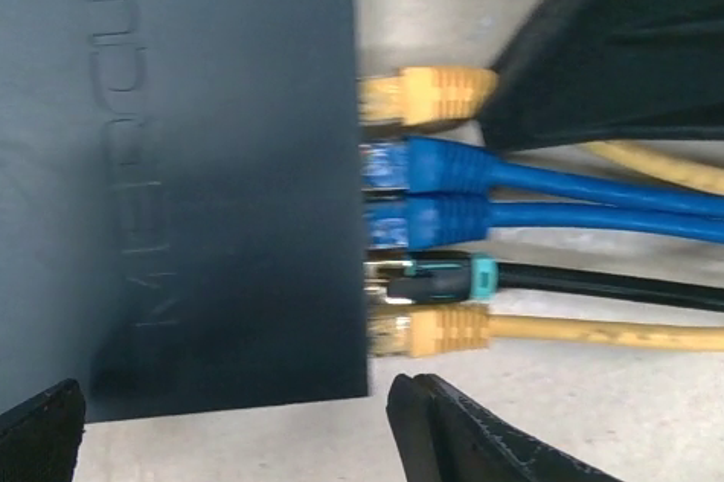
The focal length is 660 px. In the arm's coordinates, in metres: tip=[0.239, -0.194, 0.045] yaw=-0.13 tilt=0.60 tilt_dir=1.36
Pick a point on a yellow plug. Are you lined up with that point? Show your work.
Yellow plug: pixel (426, 96)
Where the gripper would land if it went straight down: (250, 370)
Error right in the image ≈ 0.040 m
Error up in the image ≈ 0.064 m
Image right, in the arm's axes = (cos(yaw), sin(yaw)) = (cos(-0.13), sin(-0.13)) = (0.992, -0.130)
Image up, in the arm's axes = (-sin(yaw), cos(yaw)) = (0.130, 0.992)
Move = error right · image right + error up · image up = 0.040 · (0.992, -0.130) + 0.064 · (0.130, 0.992) = (0.048, 0.058) m
New position = tip + move = (0.239, -0.194) + (0.048, 0.058) = (0.287, -0.136) m
Distance to move = √(0.048² + 0.058²) = 0.075 m
Lined up (within 0.02 m)? 0.075 ≥ 0.02, so no
